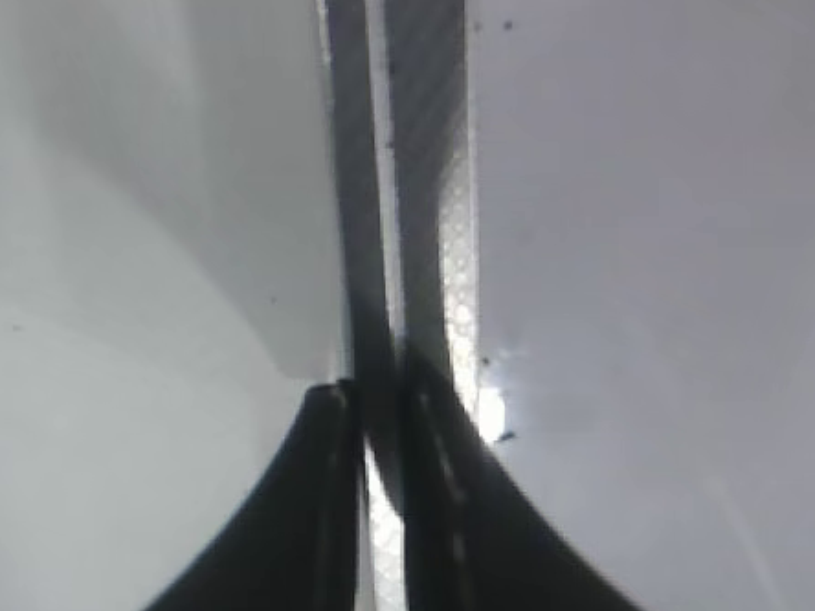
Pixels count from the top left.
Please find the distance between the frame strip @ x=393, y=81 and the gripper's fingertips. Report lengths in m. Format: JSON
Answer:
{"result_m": 0.053}
